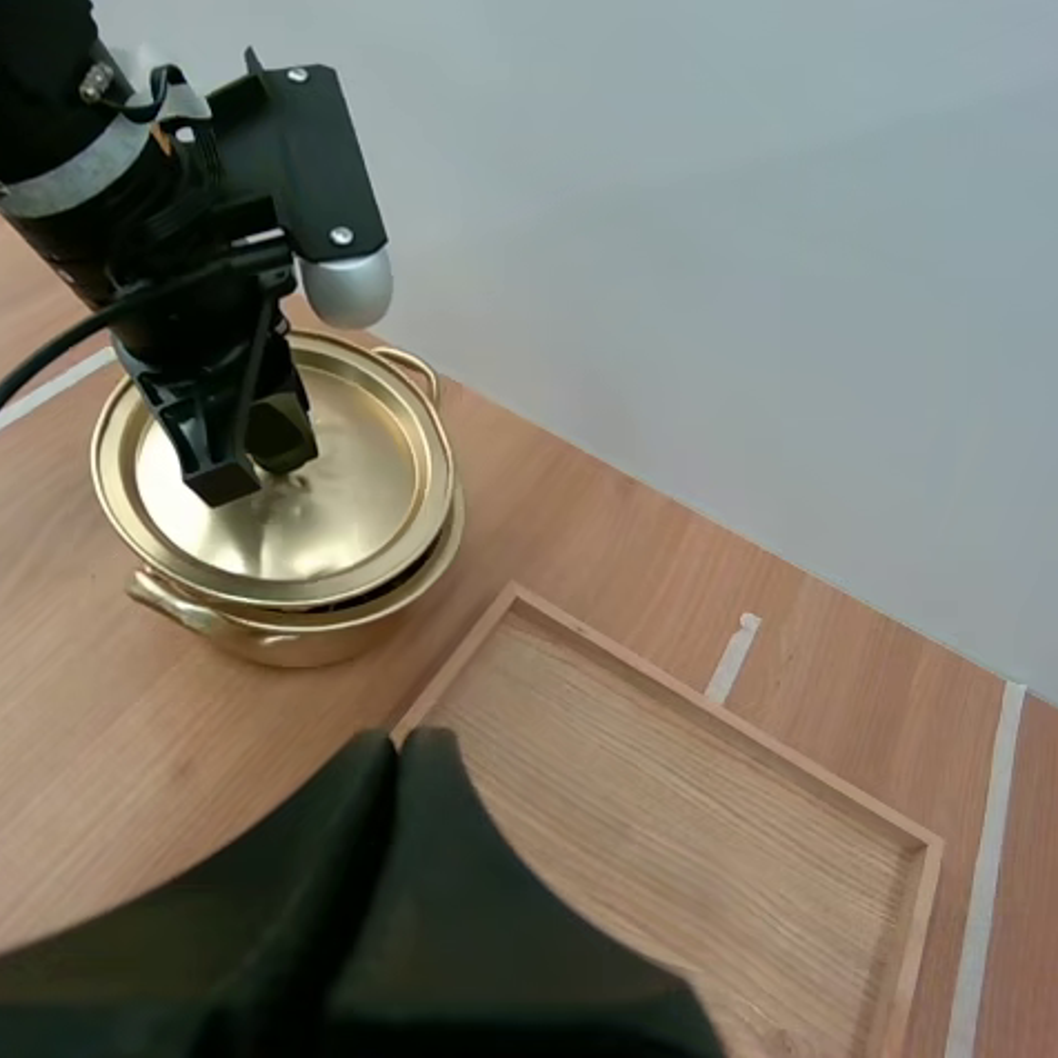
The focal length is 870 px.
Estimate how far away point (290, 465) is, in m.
0.412
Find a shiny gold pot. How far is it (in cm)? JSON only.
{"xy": [296, 574], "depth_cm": 39.5}
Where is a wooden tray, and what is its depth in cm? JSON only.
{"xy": [690, 834], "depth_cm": 42.3}
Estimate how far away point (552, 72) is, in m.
0.445
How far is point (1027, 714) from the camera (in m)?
0.521
